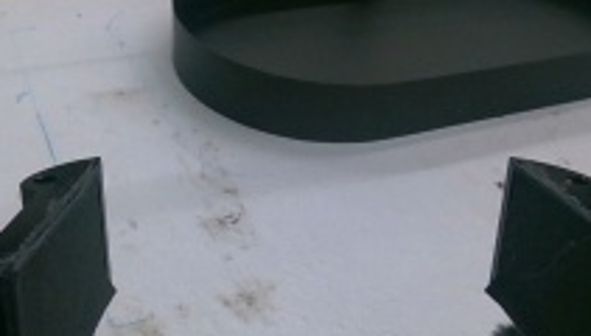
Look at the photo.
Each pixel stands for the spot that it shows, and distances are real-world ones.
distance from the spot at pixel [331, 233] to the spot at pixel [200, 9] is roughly 0.17 m
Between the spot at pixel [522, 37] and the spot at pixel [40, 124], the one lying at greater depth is the spot at pixel [522, 37].
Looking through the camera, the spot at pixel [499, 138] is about 0.29 m away.
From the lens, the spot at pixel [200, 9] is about 0.34 m away.
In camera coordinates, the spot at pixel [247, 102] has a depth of 0.27 m.
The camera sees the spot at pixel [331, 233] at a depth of 0.23 m.
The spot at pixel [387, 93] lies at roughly 0.27 m from the camera.
